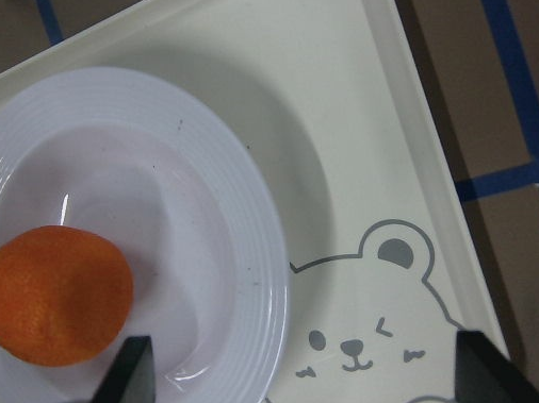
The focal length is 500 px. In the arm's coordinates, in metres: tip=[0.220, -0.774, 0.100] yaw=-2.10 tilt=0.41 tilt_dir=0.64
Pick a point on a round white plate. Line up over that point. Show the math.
Round white plate: pixel (242, 263)
Going straight down, the gripper lands at: (359, 286)
Offset right in the image: about -0.053 m
Offset up in the image: about 0.014 m
Image right, in the arm's axes = (cos(yaw), sin(yaw)) = (cos(-2.10), sin(-2.10)) = (-0.505, -0.863)
Image up, in the arm's axes = (-sin(yaw), cos(yaw)) = (0.863, -0.505)
Move = offset right * image right + offset up * image up = -0.053 * (-0.505, -0.863) + 0.014 * (0.863, -0.505) = (0.039, 0.039) m
Goal = tip + move = (0.220, -0.774) + (0.039, 0.039) = (0.259, -0.735) m
Distance to move = sqrt(0.039^2 + 0.039^2) = 0.055 m
Lined up to begin with (within 0.02 m)? 0.055 >= 0.02, so no
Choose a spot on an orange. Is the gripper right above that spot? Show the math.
Orange: pixel (54, 297)
Going straight down, the gripper lands at: (359, 286)
Offset right in the image: about -0.132 m
Offset up in the image: about 0.000 m
Image right, in the arm's axes = (cos(yaw), sin(yaw)) = (cos(-2.10), sin(-2.10)) = (-0.505, -0.863)
Image up, in the arm's axes = (-sin(yaw), cos(yaw)) = (0.863, -0.505)
Move = offset right * image right + offset up * image up = -0.132 * (-0.505, -0.863) + 0.000 * (0.863, -0.505) = (0.067, 0.114) m
Goal = tip + move = (0.220, -0.774) + (0.067, 0.114) = (0.287, -0.660) m
Distance to move = sqrt(0.067^2 + 0.114^2) = 0.132 m
Lined up (within 0.02 m)? 0.132 >= 0.02, so no
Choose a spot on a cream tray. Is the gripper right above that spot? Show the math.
Cream tray: pixel (369, 123)
Going straight down, the gripper lands at: (359, 286)
Offset right in the image: about 0.008 m
Offset up in the image: about 0.081 m
Image right, in the arm's axes = (cos(yaw), sin(yaw)) = (cos(-2.10), sin(-2.10)) = (-0.505, -0.863)
Image up, in the arm's axes = (-sin(yaw), cos(yaw)) = (0.863, -0.505)
Move = offset right * image right + offset up * image up = 0.008 * (-0.505, -0.863) + 0.081 * (0.863, -0.505) = (0.066, -0.048) m
Goal = tip + move = (0.220, -0.774) + (0.066, -0.048) = (0.286, -0.822) m
Distance to move = sqrt(0.066^2 + (-0.048)^2) = 0.082 m
Lined up (within 0.02 m)? 0.082 >= 0.02, so no
